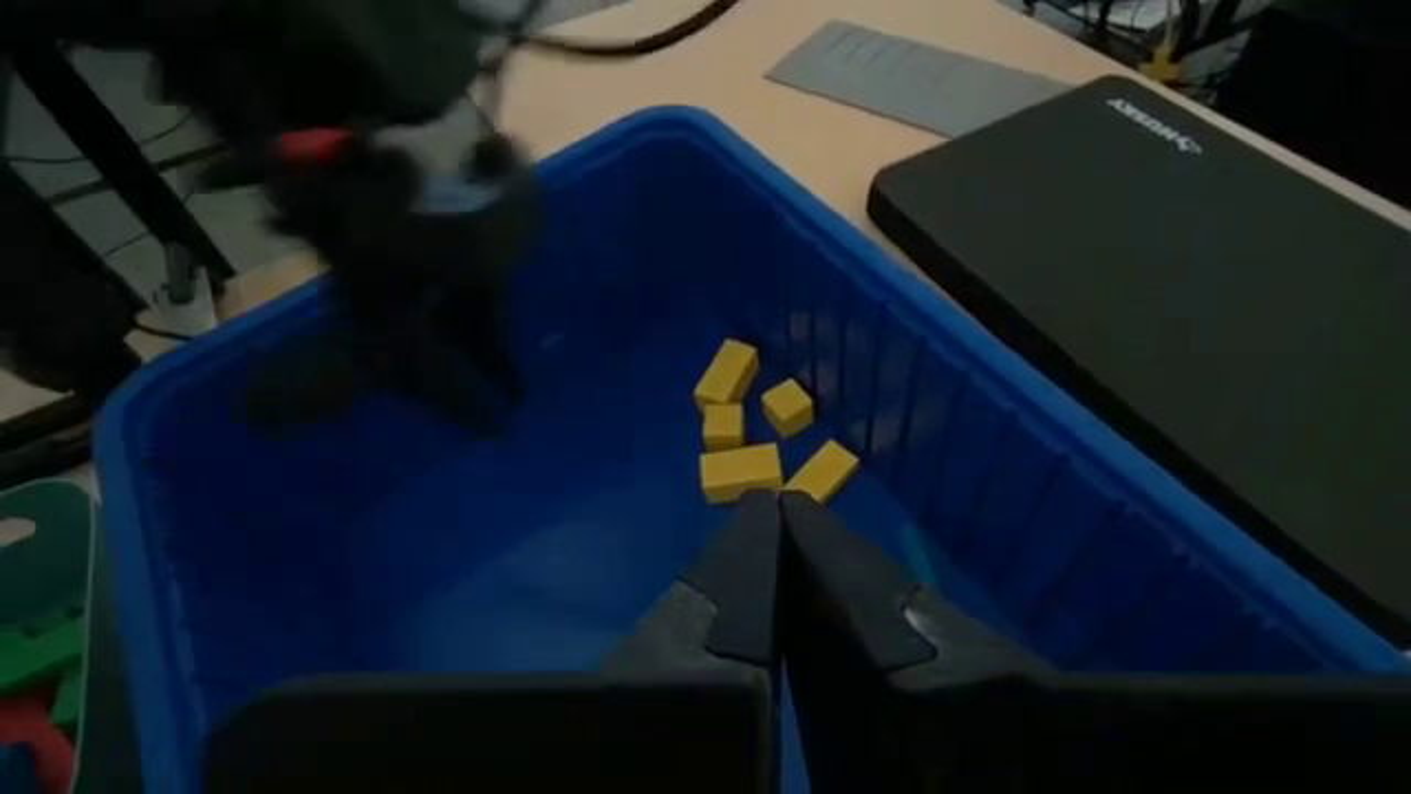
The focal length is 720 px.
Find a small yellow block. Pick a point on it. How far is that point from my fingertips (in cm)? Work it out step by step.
Where the fingertips would meet: pixel (780, 521), depth ≈ 10.9 cm
Small yellow block: pixel (737, 470), depth ≈ 54.6 cm
Ahead = object depth − fingertip depth = 54.6 − 10.9 = 43.7 cm
Right of the fingertips ≈ 1.0 cm
Down from the fingertips ≈ 3.6 cm
Distance = √(ahead² + right² + down²) = √(43.7² + 1.0² + 3.6²) = 43.9 cm
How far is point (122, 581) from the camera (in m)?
0.37
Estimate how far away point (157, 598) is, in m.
0.37
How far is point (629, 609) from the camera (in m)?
0.52
